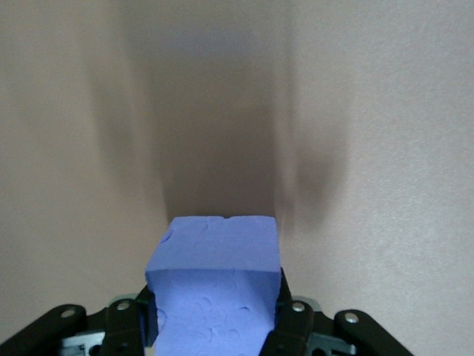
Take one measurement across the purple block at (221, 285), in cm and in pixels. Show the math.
Real size ≈ 5.6 cm
Endpoints: (149, 285), (279, 285)
Size in pixels = 279 − 149 = 130 px
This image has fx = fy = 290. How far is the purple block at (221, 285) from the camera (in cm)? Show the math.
Distance = focal length × real size ÷ size in pixels = 290 × 5.6 ÷ 130 = 12.5 cm
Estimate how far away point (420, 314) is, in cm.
16.1
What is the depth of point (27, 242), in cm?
23.3
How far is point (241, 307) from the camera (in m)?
0.124
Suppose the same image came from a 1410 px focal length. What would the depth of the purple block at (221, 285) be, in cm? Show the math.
Distance = focal length × real size ÷ size in pixels = 1410 × 5.6 ÷ 130 = 60.7 cm
